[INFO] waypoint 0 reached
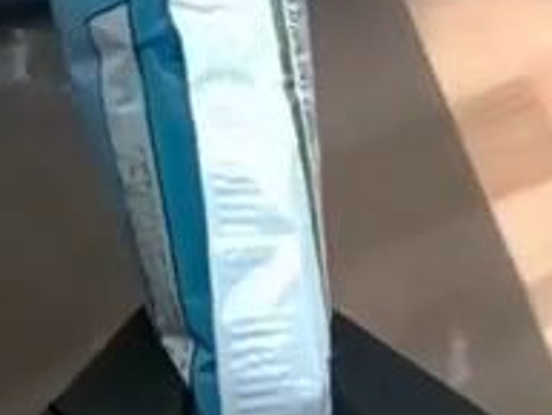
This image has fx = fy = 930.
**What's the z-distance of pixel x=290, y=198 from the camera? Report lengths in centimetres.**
8.2 cm

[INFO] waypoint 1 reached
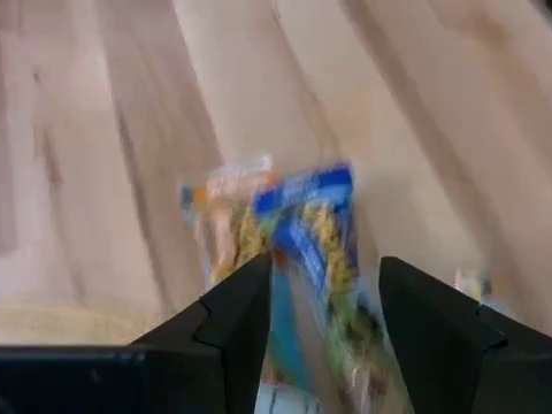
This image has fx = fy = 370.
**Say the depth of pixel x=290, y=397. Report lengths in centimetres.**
13.0 cm

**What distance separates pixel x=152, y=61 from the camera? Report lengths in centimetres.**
20.2 cm

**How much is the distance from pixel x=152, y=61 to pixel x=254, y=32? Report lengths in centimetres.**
5.6 cm

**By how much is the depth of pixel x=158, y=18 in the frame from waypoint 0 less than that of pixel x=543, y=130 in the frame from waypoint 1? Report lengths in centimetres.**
8.3 cm

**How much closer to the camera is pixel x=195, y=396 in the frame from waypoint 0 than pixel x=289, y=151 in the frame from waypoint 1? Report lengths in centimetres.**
9.4 cm

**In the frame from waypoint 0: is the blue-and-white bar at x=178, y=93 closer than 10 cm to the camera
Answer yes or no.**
yes

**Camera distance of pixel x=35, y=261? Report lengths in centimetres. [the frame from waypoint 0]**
24.1 cm

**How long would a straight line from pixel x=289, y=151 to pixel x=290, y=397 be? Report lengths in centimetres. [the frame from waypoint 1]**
10.3 cm

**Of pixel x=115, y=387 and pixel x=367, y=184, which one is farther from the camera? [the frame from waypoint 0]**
pixel x=367, y=184

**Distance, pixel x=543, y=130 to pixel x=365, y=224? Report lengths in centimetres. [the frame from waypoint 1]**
9.4 cm

